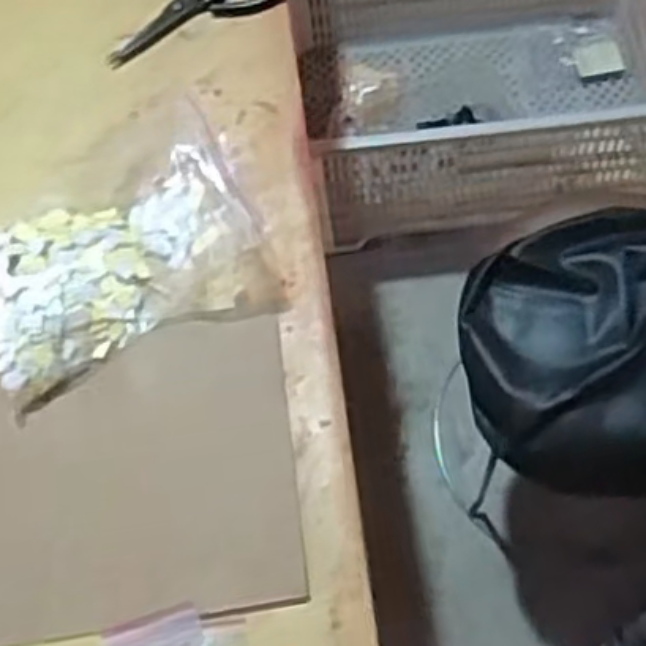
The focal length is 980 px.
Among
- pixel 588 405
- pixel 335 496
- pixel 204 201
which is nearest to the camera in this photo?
pixel 335 496

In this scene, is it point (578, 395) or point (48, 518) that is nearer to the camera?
point (48, 518)

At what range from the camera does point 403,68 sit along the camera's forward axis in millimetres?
1635

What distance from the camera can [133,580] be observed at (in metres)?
0.669

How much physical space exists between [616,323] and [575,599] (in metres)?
0.537

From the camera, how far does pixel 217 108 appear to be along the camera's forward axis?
0.789m

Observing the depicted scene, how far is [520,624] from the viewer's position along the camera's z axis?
134.4cm

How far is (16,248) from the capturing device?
725mm

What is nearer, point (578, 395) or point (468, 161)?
point (578, 395)

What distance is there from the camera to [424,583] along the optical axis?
138.4 centimetres

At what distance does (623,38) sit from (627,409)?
0.924 m

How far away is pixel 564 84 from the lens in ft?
5.322

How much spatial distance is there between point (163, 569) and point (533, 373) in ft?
1.429

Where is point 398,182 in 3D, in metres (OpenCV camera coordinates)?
(0.109, -0.203, 1.397)

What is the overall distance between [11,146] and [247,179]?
202 mm

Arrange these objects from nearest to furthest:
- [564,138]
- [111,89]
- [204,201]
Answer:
[204,201], [111,89], [564,138]

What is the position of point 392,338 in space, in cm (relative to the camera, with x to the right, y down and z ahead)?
(10.7, 2.3, 151.2)

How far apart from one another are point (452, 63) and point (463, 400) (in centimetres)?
58.2

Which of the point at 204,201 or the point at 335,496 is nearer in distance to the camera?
the point at 335,496

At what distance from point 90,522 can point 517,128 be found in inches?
31.48

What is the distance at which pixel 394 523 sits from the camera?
4.659ft

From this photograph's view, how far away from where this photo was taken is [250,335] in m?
0.716

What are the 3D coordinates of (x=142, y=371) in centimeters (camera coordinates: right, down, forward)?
(-12.8, 3.4, 71.6)
